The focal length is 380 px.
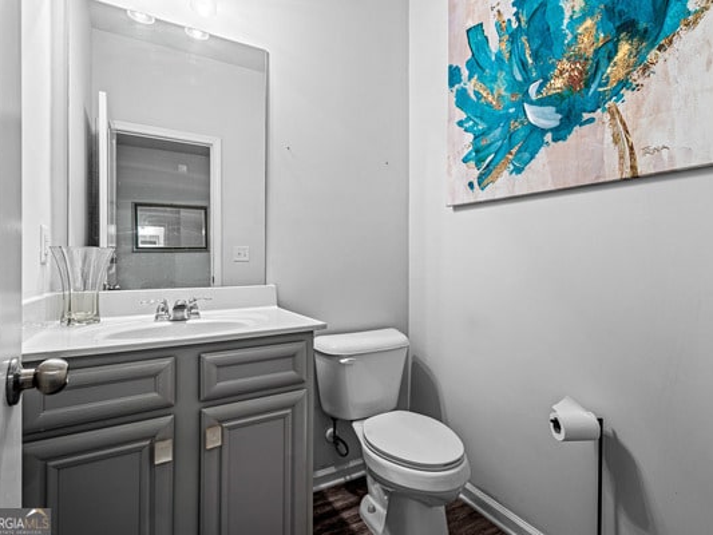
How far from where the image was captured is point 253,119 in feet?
5.67

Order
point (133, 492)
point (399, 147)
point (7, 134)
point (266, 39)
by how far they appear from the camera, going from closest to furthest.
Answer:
point (7, 134), point (133, 492), point (266, 39), point (399, 147)

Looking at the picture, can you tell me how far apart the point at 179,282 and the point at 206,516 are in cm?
86

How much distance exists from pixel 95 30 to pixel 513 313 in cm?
195

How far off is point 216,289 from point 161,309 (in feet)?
0.73

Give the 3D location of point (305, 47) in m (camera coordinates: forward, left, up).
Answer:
(1.82, 0.24, 1.04)

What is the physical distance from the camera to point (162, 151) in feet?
5.19

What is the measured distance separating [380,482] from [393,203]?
4.40 ft

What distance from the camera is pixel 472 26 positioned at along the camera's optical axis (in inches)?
65.9

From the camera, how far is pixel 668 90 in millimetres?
1042

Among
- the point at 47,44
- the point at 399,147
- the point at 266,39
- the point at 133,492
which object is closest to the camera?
the point at 133,492

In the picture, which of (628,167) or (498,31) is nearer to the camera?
(628,167)

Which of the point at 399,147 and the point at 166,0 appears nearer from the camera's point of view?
the point at 166,0

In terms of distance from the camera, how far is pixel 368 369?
171 centimetres

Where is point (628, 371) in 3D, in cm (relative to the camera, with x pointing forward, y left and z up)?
(117, -86, -33)

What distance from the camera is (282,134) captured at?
5.87 ft

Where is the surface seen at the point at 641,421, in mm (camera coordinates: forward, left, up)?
(1135, -875, -474)

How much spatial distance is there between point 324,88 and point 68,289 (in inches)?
53.5

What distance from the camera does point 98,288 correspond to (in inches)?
55.1

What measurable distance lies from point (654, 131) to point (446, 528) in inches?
58.4

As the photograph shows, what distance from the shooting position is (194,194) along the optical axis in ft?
5.38

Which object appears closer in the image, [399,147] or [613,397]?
[613,397]

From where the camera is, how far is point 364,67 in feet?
6.47
